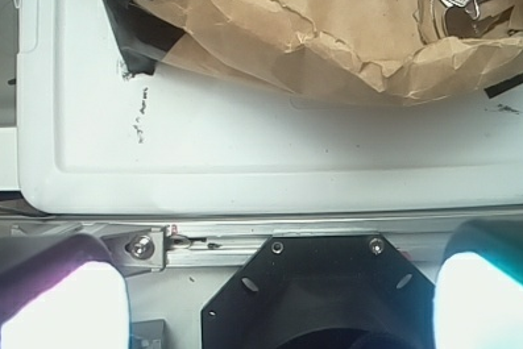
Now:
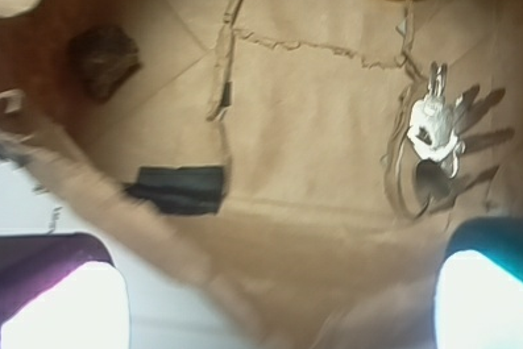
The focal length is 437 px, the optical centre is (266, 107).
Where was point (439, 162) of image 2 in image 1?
[463, 7]
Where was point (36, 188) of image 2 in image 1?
[125, 74]
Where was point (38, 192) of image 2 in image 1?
[128, 78]
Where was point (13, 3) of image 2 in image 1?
out of view
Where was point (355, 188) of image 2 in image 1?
[394, 41]
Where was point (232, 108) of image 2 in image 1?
out of view
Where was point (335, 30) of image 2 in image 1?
out of view
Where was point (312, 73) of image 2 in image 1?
out of view
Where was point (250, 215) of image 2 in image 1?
hidden
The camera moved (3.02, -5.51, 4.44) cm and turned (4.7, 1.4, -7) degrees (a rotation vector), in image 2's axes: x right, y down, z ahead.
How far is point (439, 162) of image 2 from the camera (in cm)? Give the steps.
Match in image 1: (463, 7)
Lens distortion: small
Without the rotation = (463, 7) rotated by (-4.7, -1.4, 7) degrees = (456, 68)
Disparity in y = 68 - 162 = -94 px
Pixels from centre = 68 - 107 = -39 px
Depth = (focal length * move down - pixels from centre * move ahead) / disparity = (437 * (-5.51) - (-39) * 4.44) / (-94) = (-2407.87 - (-173.16)) / (-94) = -2234.71 / (-94) = 23.8 cm
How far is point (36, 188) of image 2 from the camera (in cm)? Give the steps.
Match in image 1: (125, 74)
Lens distortion: too large to triangulate
Depth ≈ 24.0 cm
